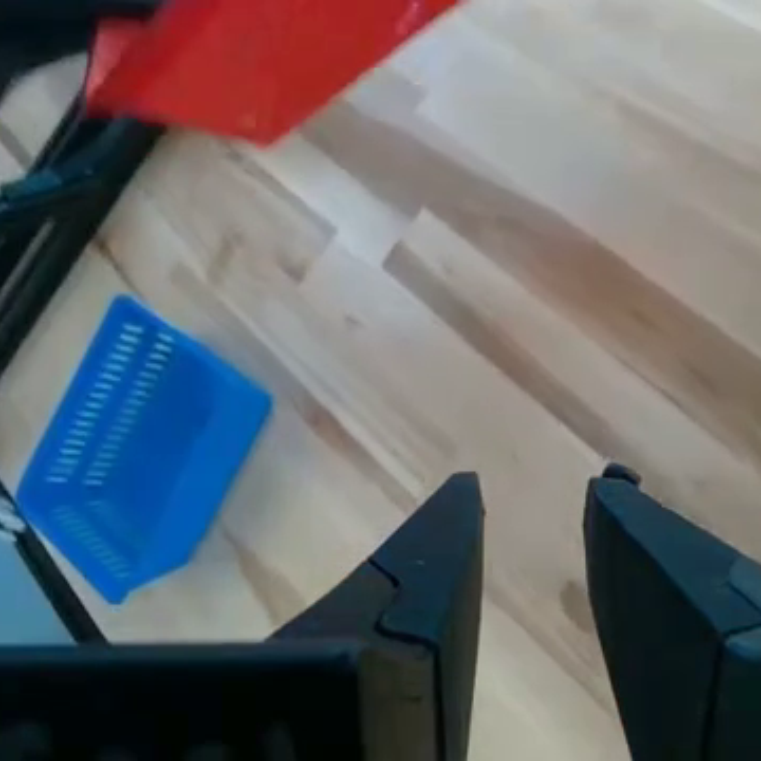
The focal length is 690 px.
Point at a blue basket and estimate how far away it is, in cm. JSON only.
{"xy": [159, 415], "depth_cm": 45.9}
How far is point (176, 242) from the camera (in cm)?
48.4
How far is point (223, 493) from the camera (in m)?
0.434
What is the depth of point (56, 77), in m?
0.558
